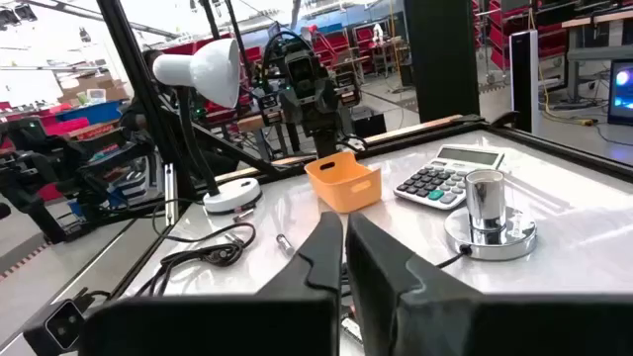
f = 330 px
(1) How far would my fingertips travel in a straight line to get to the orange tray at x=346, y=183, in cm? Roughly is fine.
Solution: 40
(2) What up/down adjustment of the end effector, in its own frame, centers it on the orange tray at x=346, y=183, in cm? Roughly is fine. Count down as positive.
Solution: 13
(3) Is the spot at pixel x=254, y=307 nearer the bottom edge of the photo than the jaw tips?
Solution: yes
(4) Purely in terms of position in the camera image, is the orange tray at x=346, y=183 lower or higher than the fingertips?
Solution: higher
